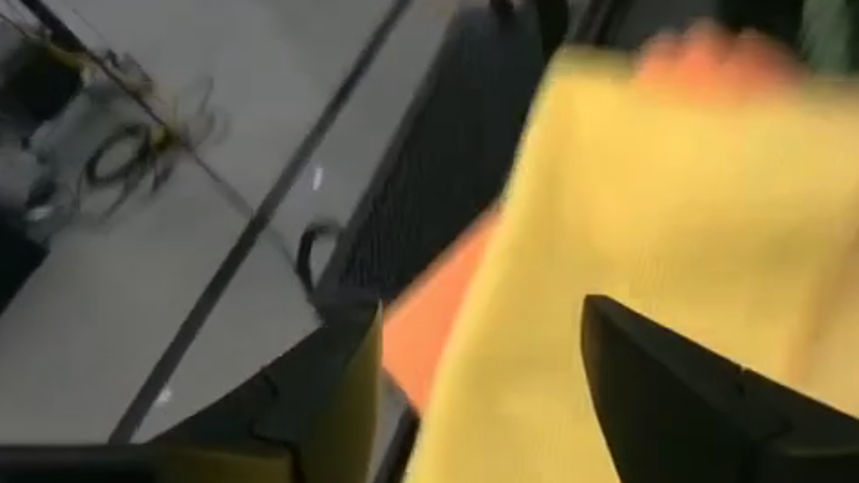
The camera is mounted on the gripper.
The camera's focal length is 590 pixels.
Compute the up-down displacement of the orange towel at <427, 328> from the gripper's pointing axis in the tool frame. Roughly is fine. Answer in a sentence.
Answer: In the tool frame, the up-or-down offset from the tool line to the orange towel at <427, 328> is 59 millimetres down.
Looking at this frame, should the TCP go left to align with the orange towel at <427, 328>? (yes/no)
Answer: yes
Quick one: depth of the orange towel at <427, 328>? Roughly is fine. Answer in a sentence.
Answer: In camera coordinates, the orange towel at <427, 328> has a depth of 225 millimetres.
